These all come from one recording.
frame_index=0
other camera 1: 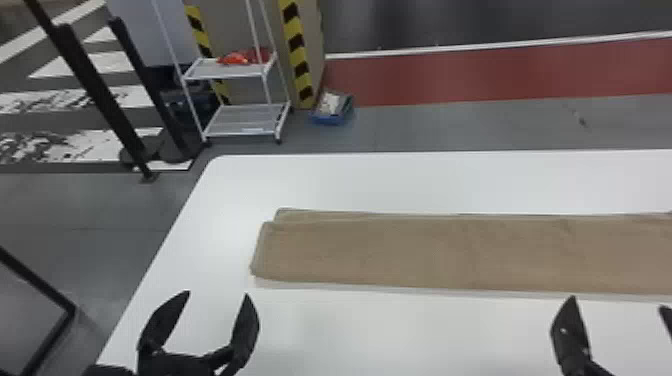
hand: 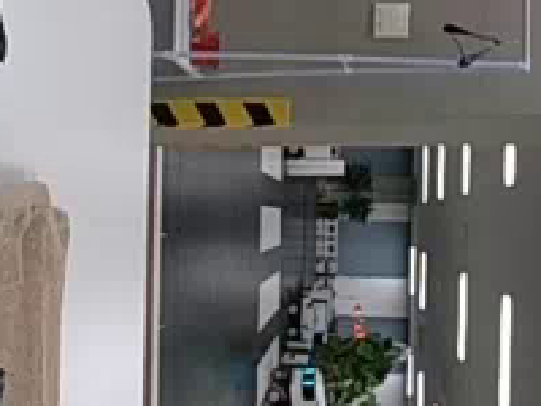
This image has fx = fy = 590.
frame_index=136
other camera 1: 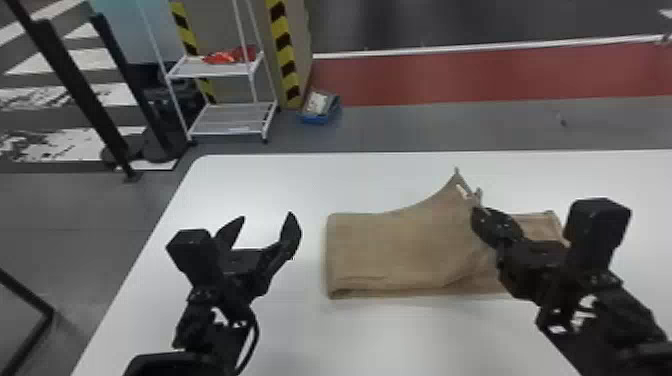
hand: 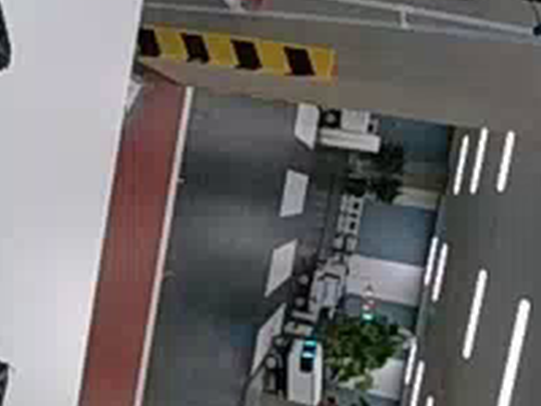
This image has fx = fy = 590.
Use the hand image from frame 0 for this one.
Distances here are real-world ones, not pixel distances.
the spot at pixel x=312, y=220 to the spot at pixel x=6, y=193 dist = 10.94 meters
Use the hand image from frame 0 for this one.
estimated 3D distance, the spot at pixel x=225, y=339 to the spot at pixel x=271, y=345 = 2.77 meters
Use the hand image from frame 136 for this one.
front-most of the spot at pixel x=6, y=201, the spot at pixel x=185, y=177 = the spot at pixel x=6, y=201
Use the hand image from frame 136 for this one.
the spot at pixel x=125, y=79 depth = 0.49 meters
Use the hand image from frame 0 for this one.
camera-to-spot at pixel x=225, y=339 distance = 5.06 meters
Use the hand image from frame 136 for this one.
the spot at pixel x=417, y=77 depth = 1.95 meters
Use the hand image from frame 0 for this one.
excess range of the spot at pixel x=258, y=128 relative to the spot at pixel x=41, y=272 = 1.91 meters
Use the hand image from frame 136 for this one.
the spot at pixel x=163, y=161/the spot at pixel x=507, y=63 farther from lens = the spot at pixel x=163, y=161
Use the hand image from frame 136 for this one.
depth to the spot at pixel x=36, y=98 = 0.37 meters
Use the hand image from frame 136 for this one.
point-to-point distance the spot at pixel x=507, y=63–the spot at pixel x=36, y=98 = 1.81 meters
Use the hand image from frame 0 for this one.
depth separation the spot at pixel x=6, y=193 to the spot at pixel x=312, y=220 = 10.89 meters
